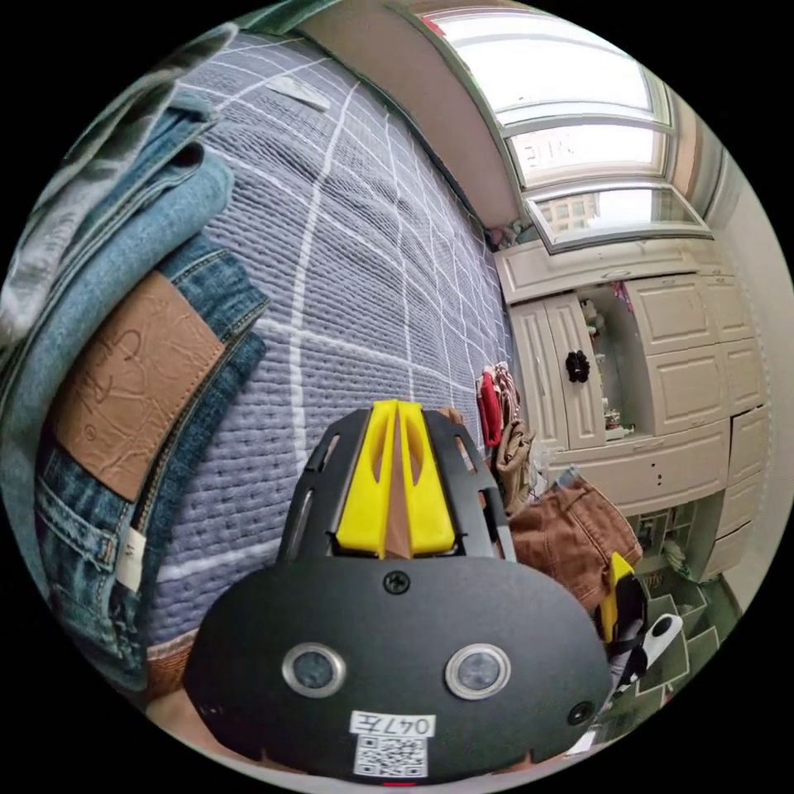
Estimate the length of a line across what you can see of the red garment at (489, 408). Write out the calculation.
Physical size ≈ 38.5 cm
Edges: (483, 373), (496, 446)
Size in the image = √((496 − 483)² + (446 − 373)²) = 74 px
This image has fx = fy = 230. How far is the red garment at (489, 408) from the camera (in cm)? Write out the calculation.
Distance = focal length × physical size / size in the image = 230 × 38.5 / 74 = 119.7 cm
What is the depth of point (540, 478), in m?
2.035
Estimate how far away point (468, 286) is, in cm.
133.2
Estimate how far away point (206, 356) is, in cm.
15.3
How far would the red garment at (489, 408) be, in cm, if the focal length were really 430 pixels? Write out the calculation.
Distance = focal length × physical size / size in the image = 430 × 38.5 / 74 = 223.7 cm
